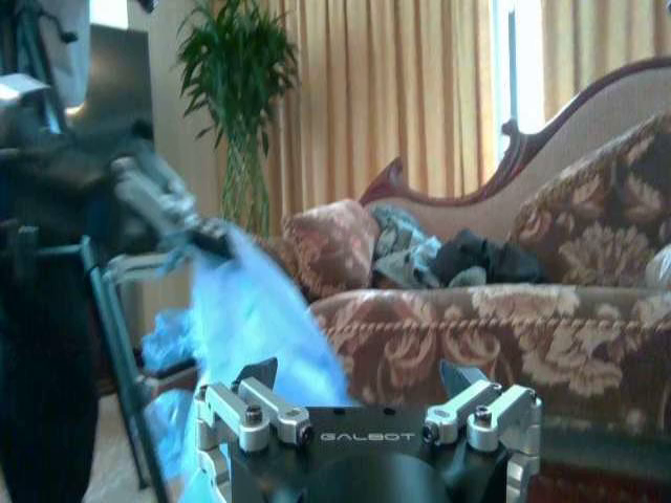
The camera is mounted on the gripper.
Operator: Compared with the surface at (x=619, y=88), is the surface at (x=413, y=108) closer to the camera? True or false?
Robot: false
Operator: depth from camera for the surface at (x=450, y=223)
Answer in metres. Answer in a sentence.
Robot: It's about 1.75 meters away.
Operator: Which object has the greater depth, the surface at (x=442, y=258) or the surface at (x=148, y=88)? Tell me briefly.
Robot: Farther: the surface at (x=148, y=88)
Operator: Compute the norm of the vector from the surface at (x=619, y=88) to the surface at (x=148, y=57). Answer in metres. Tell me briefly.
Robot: Close to 2.69 meters.
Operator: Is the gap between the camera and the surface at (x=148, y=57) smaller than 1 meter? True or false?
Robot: false
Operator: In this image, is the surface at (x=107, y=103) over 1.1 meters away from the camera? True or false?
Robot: true
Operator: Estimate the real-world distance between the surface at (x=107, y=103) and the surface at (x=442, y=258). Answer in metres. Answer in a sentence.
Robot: That's roughly 2.13 meters.
